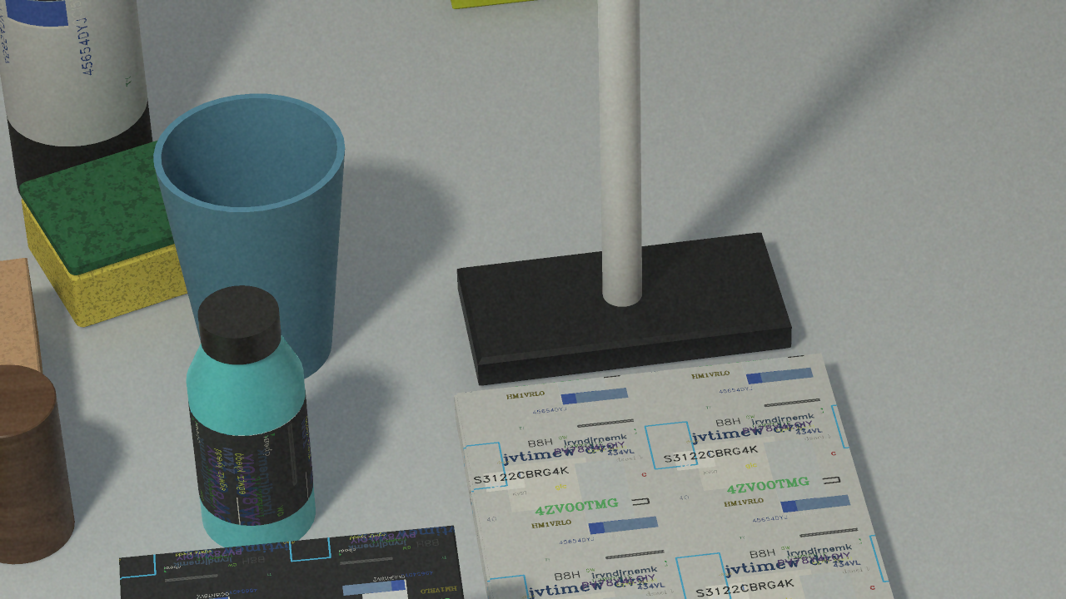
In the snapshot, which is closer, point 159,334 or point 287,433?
point 287,433

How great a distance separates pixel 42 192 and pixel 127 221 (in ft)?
0.14

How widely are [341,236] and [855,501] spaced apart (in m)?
0.27

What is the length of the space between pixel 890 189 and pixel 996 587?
241 mm

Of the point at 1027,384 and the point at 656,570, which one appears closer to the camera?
the point at 656,570

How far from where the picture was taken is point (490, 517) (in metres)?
1.41

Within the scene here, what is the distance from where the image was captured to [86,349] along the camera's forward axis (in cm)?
151.4

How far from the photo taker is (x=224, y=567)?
131.0 centimetres

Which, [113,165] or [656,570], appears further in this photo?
[113,165]

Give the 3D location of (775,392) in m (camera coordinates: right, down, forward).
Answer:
(0.096, 0.037, 1.464)

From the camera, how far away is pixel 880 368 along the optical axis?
1.49 meters

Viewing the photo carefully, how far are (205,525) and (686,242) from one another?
0.24m

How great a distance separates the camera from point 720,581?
1385mm

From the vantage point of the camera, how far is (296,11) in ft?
5.54

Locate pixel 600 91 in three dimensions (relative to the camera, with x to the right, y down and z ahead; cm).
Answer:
(2.6, -8.1, 143.8)

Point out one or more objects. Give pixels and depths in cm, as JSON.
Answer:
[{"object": "bottle", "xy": [249, 423], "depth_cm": 137.7}]

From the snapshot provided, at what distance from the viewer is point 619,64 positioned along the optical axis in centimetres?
142.3

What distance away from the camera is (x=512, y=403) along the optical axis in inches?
57.60
